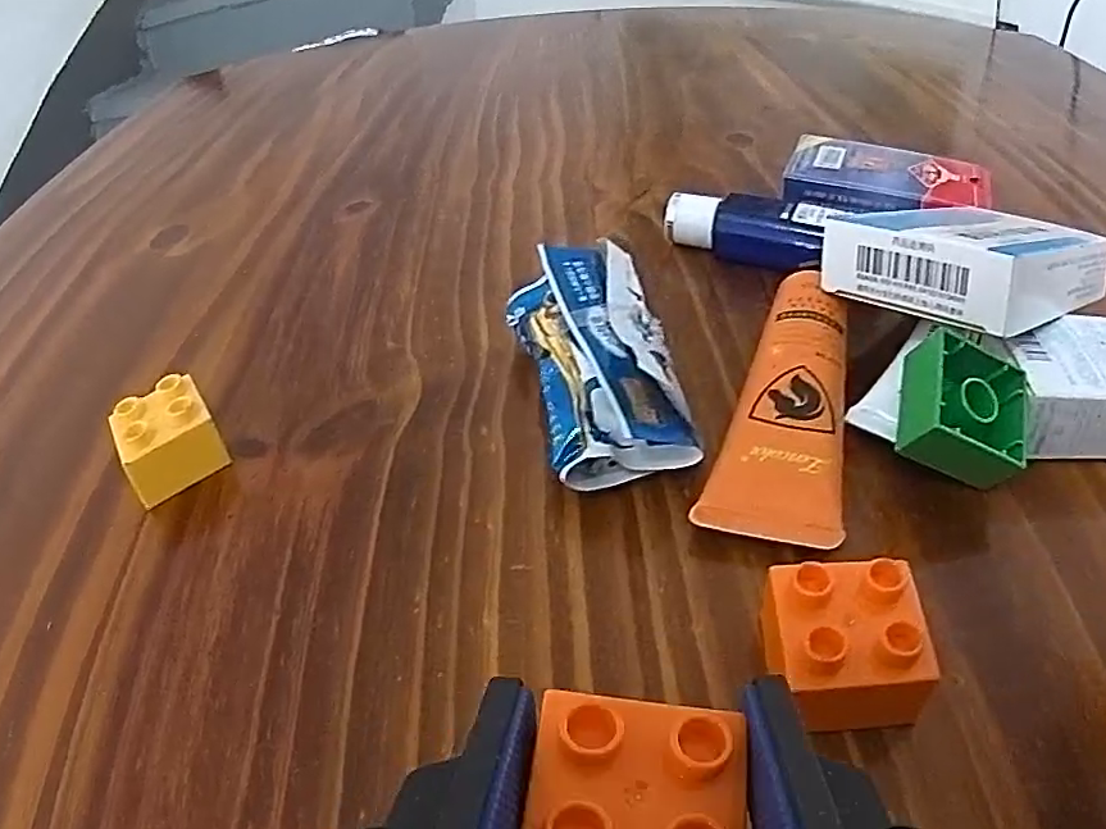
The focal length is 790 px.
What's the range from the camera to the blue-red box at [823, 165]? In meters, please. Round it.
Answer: 0.32 m
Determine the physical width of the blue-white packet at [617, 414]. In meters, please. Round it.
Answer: 0.04 m
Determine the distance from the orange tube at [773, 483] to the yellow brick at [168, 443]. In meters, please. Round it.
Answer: 0.17 m
